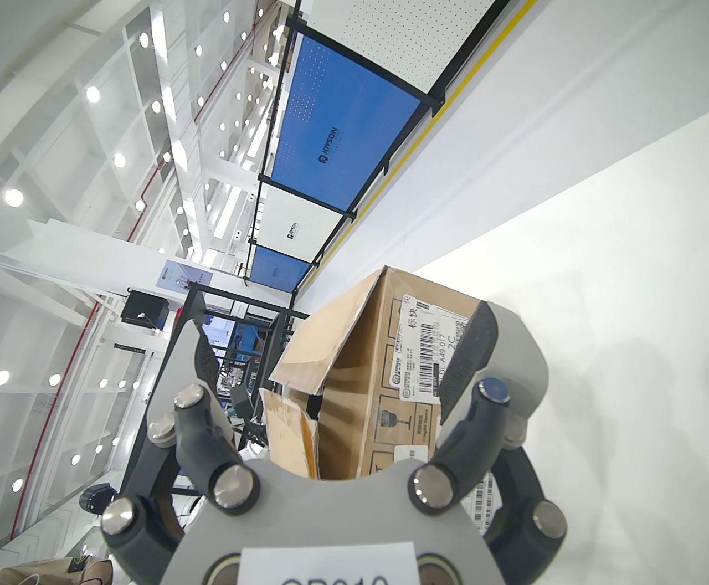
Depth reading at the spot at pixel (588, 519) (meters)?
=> 0.175 meters
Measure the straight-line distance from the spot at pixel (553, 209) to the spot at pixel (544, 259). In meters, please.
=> 0.056 meters
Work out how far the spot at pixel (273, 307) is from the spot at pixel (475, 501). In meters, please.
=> 0.914 meters
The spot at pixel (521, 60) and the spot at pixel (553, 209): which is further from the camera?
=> the spot at pixel (521, 60)
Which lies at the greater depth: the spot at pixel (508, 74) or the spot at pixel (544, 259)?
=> the spot at pixel (508, 74)
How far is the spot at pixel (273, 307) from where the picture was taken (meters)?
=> 1.027 meters
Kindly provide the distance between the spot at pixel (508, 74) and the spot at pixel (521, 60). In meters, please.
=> 0.079 meters
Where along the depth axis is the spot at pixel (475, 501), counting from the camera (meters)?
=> 0.207 meters
